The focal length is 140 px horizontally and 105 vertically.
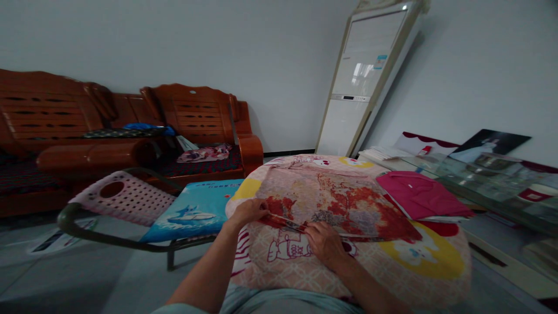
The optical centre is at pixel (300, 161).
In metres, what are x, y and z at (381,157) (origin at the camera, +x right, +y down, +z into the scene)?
(0.683, -0.045, 1.152)

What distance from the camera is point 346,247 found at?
1.227 feet

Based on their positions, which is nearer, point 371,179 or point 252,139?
point 371,179

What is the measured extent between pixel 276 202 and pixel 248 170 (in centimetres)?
59.2

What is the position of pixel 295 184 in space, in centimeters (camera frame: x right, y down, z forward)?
(-2.1, 13.6, 61.7)

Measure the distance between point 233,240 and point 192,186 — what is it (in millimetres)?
550

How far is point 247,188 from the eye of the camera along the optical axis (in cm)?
56.4

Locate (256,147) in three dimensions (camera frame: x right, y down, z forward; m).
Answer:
(-0.311, -0.130, 0.984)

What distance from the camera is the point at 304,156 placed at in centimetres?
91.9

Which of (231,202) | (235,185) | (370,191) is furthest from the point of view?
(235,185)

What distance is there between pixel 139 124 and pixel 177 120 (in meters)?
0.238

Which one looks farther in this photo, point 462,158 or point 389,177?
point 462,158

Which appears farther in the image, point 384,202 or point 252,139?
point 252,139

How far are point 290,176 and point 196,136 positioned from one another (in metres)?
1.076

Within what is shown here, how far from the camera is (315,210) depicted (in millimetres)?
485

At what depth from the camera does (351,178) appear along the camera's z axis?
70.7 cm

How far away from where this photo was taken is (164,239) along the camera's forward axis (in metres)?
0.491

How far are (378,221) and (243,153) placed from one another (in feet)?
2.890

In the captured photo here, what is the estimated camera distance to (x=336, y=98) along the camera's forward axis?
4.544 ft

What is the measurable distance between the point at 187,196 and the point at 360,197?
75.8 centimetres

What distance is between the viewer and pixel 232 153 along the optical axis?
3.885ft

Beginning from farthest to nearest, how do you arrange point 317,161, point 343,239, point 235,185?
point 317,161, point 235,185, point 343,239

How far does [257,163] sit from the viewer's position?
1.020m
